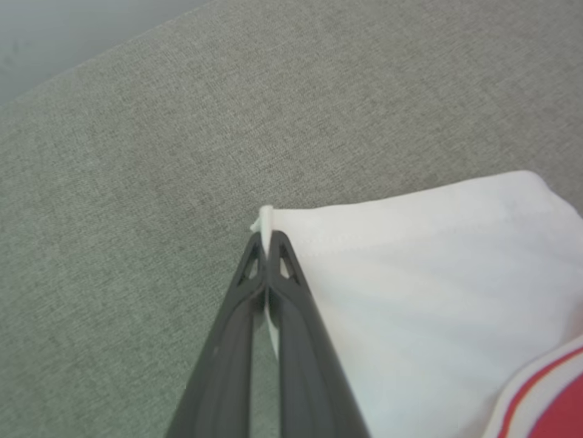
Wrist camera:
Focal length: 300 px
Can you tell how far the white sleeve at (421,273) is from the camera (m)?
It's about 0.128 metres away.
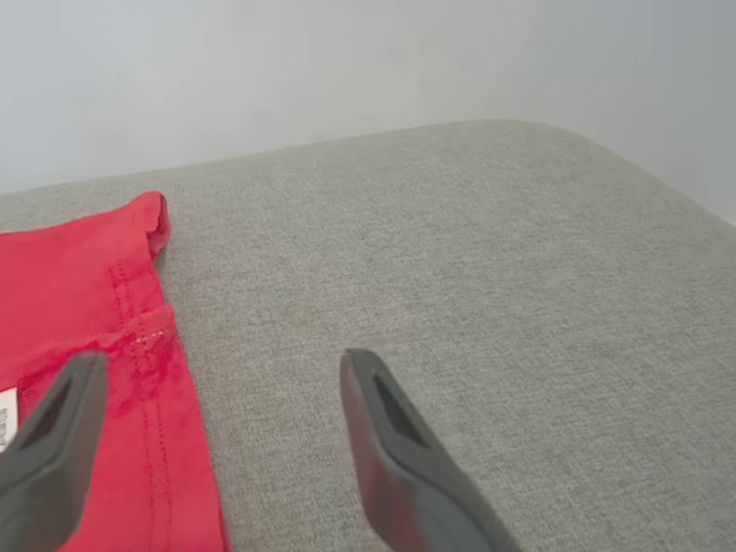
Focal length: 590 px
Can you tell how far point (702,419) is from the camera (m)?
It's about 0.188 metres away.
